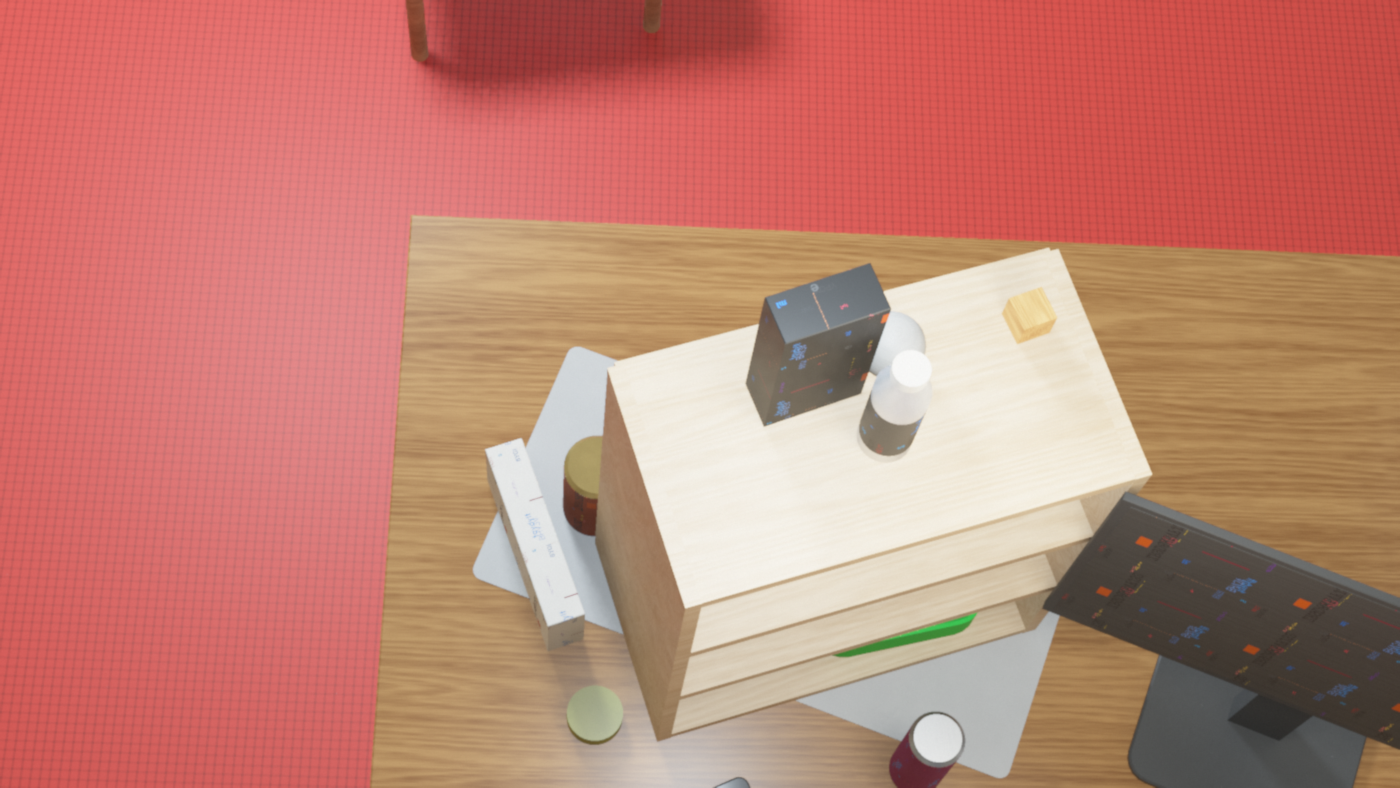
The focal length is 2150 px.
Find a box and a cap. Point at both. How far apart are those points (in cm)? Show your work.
Box: at (535, 545), depth ≈ 208.8 cm
Cap: at (594, 715), depth ≈ 210.0 cm
Gap across the image ≈ 17.6 cm
Depth gap = 210.0 - 208.8 = 1.2 cm
Distance = sqrt(gap across the image^2 + depth gap^2) = sqrt(17.6^2 + 1.2^2) = 17.6 cm
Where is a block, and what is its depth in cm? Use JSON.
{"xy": [1029, 315], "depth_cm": 178.1}
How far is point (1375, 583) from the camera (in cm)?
222.9
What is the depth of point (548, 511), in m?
2.196
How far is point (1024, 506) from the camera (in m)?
1.749
